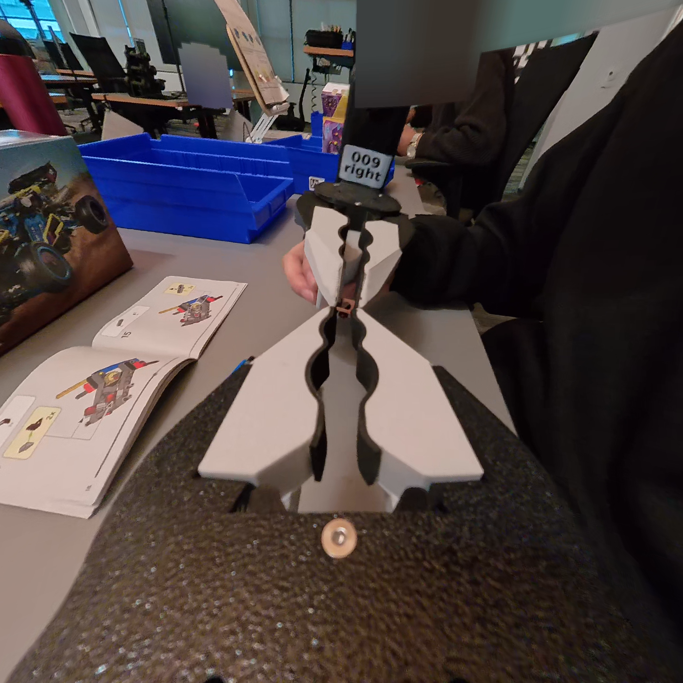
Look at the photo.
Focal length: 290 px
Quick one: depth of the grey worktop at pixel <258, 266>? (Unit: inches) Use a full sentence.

The grey worktop at pixel <258, 266> lies at roughly 16 inches from the camera.

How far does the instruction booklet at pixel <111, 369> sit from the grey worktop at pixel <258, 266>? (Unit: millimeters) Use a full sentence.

The direct distance between the grey worktop at pixel <258, 266> and the instruction booklet at pixel <111, 369> works out to 227 millimeters.

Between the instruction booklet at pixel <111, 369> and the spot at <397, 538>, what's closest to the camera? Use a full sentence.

Between the instruction booklet at pixel <111, 369> and the spot at <397, 538>, the one more in the foreground is the spot at <397, 538>.

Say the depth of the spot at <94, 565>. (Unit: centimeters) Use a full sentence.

The spot at <94, 565> appears at a camera distance of 5 centimeters.

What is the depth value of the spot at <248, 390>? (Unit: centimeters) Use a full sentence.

The camera sees the spot at <248, 390> at a depth of 9 centimeters.

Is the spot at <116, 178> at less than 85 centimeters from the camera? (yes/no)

yes

